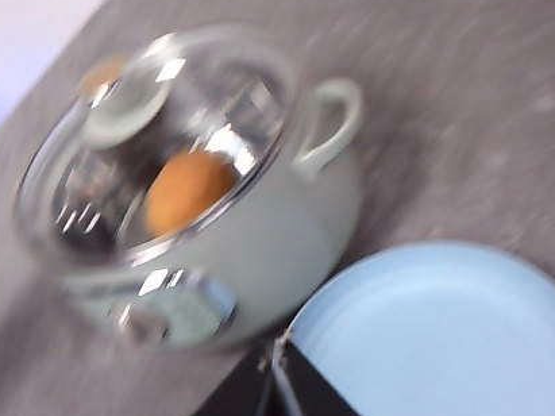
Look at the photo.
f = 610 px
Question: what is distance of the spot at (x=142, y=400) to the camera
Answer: 18.6 in.

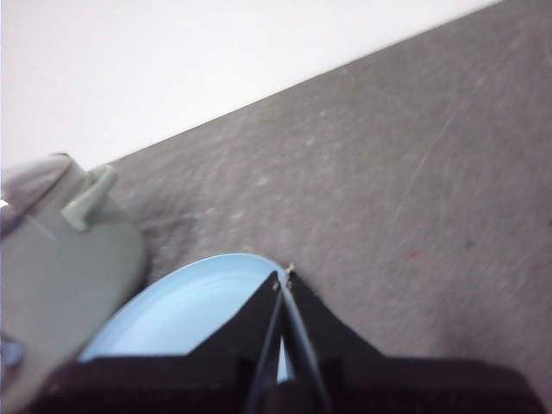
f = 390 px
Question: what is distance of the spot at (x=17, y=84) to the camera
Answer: 31.4 in.

